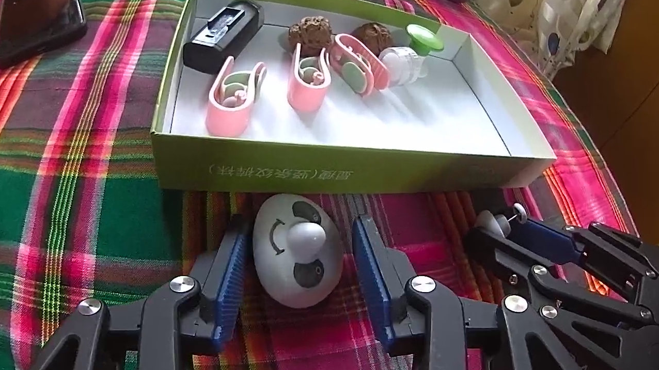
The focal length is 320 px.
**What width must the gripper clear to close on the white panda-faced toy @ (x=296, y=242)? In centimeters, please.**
3.3 cm

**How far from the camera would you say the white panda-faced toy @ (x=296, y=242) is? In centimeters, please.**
10.4 cm

